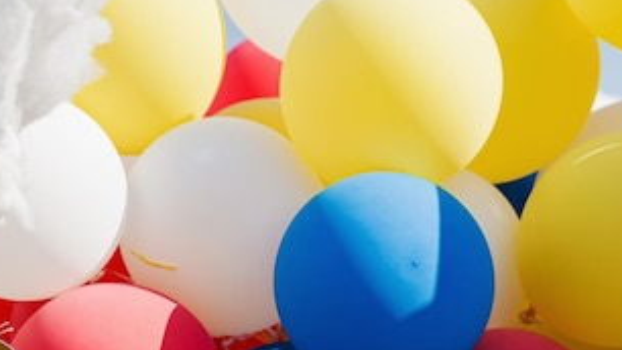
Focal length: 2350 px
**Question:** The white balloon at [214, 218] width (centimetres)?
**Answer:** 23.8 cm

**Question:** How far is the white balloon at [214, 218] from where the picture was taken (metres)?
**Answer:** 2.607 m

